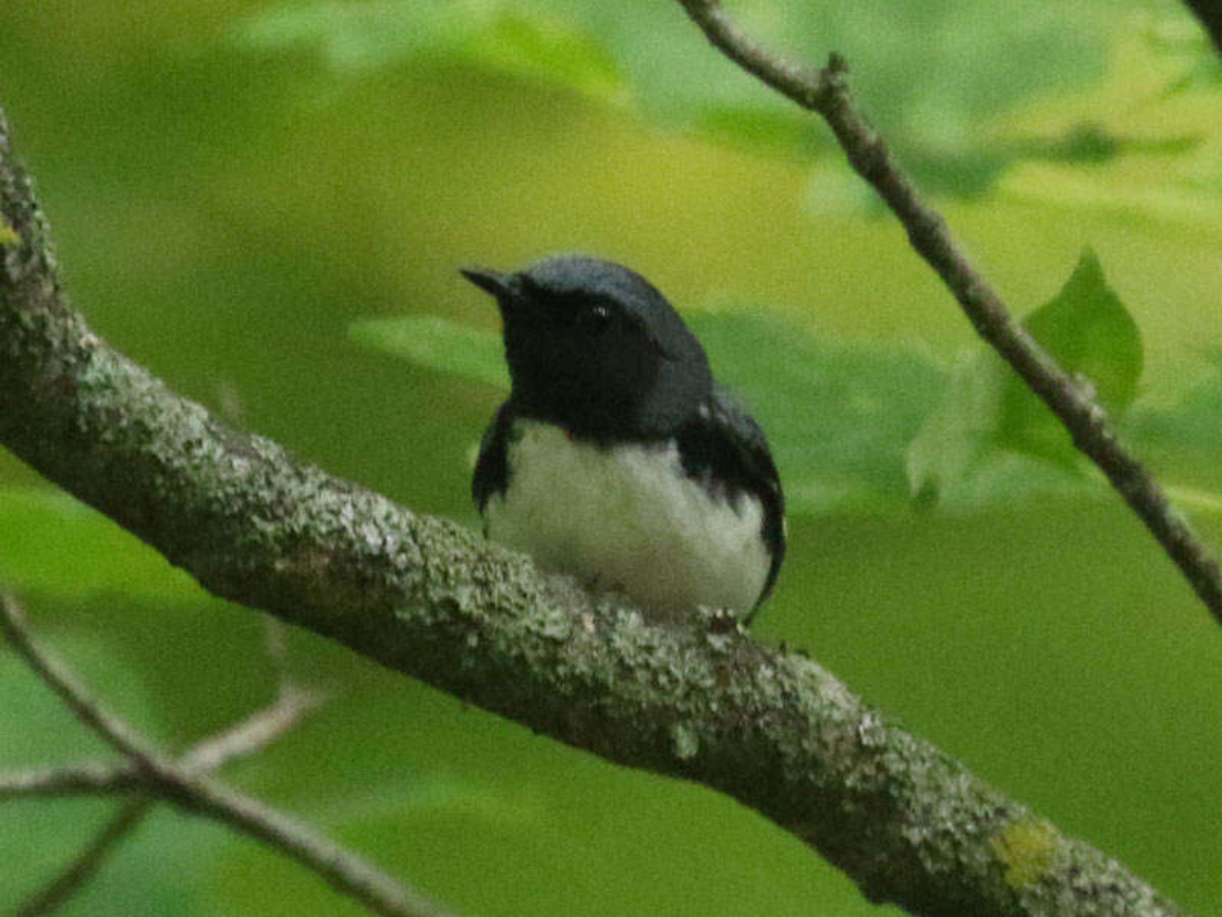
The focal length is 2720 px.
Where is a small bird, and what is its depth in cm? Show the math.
Location: (623, 445)
Opposite edges: (514, 274), (746, 622)
Apparent size = √((746 - 514)² + (622 - 274)²) = 418 px
Actual size ≈ 6.8 cm
Depth = focal length × actual size / apparent size = 2720 × 6.8 / 418 = 44.2 cm
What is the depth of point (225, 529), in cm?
32.4
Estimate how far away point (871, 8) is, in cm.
42.8
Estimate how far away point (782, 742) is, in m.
0.357
